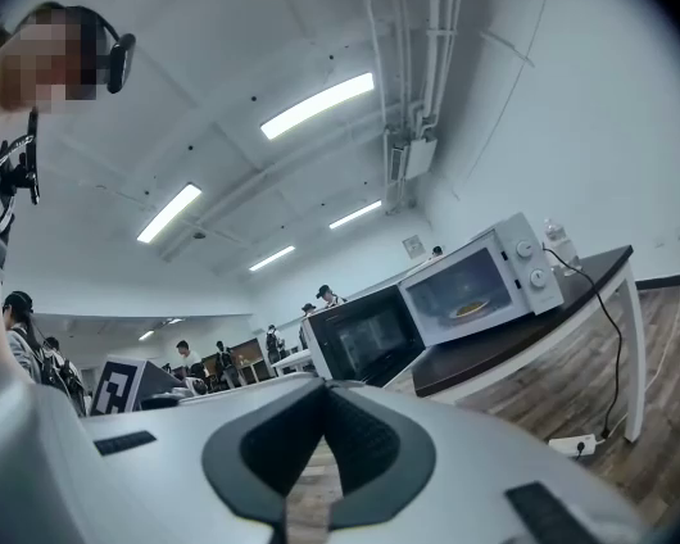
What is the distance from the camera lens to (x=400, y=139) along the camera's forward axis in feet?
8.97

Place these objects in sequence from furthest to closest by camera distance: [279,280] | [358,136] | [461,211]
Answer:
[279,280] > [461,211] > [358,136]

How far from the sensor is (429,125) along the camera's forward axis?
2236mm

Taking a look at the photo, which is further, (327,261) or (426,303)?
(327,261)

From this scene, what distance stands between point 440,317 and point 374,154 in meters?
3.57

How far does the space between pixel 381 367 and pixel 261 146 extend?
3.12 meters

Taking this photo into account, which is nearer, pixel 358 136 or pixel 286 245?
pixel 358 136

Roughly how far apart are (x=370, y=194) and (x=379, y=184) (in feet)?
1.11

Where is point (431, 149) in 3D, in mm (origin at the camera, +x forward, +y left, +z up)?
(2865, -1576, 2079)

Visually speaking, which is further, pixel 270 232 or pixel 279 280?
pixel 279 280

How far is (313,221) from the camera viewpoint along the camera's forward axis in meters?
4.56

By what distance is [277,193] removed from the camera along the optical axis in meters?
3.31

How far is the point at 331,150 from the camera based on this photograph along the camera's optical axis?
2.80m

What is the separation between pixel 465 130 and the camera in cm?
214.4

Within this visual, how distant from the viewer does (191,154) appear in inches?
78.49

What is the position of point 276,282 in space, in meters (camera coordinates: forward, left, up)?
(5.023, 1.710, -0.288)

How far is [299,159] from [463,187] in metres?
2.76

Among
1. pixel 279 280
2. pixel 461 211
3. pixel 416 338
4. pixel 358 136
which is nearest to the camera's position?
pixel 416 338

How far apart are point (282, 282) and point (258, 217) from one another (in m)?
1.94

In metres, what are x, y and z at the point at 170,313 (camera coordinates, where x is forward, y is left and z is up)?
(2.985, 3.381, -0.808)

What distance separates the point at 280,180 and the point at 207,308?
332.4 cm

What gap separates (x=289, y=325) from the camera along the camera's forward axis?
15.523 ft

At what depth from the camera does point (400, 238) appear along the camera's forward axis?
4754mm
